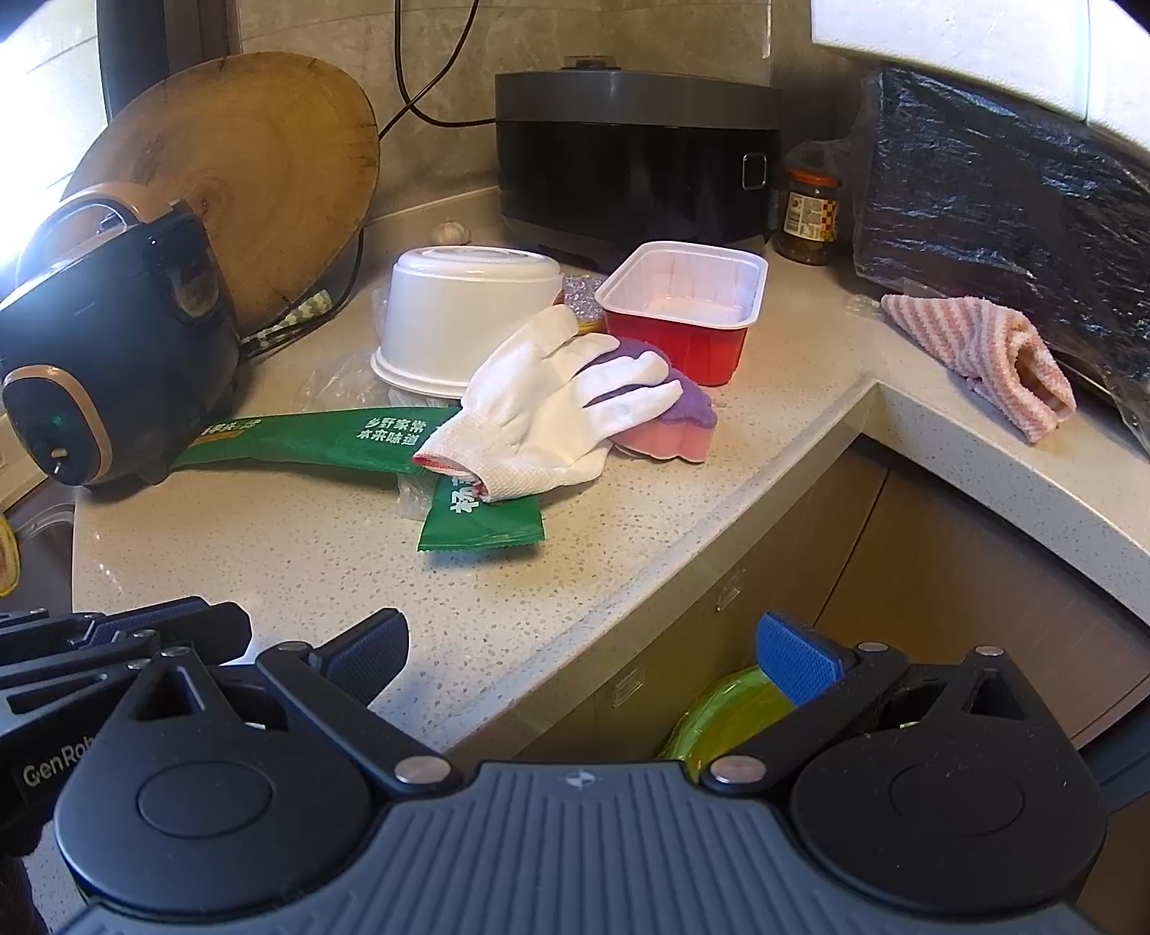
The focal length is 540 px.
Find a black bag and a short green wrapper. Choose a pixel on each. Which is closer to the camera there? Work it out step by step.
Black bag: pixel (1007, 216), depth: about 32.9 cm
Short green wrapper: pixel (479, 522), depth: about 25.1 cm
Compare the depths: 25.1 < 32.9
Answer: short green wrapper
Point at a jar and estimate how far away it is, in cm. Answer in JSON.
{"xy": [809, 213], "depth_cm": 55.5}
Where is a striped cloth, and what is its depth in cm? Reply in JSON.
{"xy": [985, 353], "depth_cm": 33.9}
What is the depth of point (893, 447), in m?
0.40
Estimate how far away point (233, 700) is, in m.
0.07
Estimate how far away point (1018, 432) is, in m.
0.34
